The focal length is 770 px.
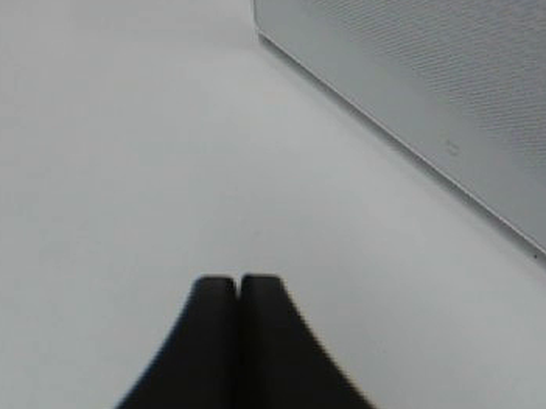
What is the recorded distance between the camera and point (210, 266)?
0.431 metres

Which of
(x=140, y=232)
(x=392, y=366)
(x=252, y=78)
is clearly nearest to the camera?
(x=392, y=366)

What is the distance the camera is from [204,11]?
567mm

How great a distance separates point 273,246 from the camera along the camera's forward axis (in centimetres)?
43.8

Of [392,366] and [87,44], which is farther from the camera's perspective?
[87,44]

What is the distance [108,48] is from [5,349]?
0.235 metres

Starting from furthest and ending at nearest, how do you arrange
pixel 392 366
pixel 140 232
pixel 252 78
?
pixel 252 78, pixel 140 232, pixel 392 366

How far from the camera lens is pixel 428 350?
0.398 meters

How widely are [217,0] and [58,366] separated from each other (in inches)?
11.95

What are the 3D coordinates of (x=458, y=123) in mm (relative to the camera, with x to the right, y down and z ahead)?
(99, -44, 414)

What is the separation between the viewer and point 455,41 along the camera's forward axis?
379 millimetres

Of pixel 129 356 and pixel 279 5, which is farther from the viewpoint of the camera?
pixel 279 5

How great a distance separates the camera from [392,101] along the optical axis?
453 millimetres

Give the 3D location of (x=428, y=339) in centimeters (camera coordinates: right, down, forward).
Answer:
(7.8, 6.8, 40.2)

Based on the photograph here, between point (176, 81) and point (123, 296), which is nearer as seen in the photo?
point (123, 296)

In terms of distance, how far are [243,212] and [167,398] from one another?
0.369 metres

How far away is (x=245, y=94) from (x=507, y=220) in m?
0.186

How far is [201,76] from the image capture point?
52.4 centimetres

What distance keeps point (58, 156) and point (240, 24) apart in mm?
169

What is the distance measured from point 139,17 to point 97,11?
0.034m

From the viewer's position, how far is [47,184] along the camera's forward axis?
0.470 m

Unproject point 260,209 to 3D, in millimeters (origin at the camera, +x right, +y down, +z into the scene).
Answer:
(-7, 3, 454)

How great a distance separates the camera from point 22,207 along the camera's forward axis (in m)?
0.460
